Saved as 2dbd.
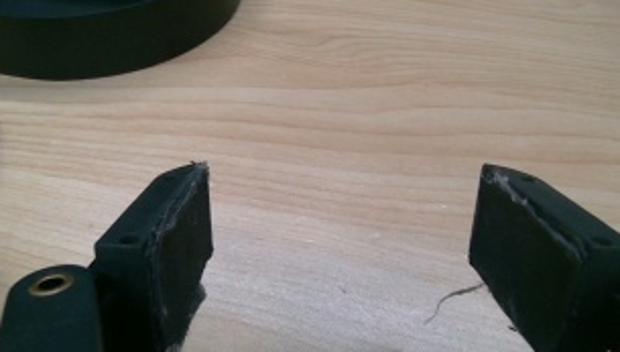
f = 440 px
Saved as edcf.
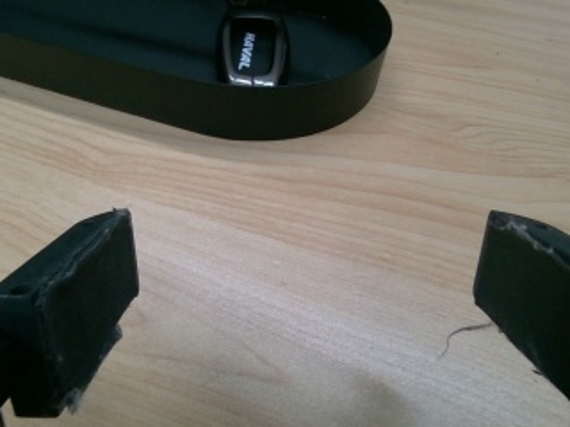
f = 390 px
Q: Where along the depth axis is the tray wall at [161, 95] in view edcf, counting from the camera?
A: 18.0 cm
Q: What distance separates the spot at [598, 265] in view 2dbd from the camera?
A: 6.5 cm
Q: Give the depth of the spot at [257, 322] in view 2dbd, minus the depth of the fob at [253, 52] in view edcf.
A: -8.6 cm
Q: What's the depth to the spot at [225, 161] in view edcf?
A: 17.9 cm
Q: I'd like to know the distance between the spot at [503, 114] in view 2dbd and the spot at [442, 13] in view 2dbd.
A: 8.1 cm
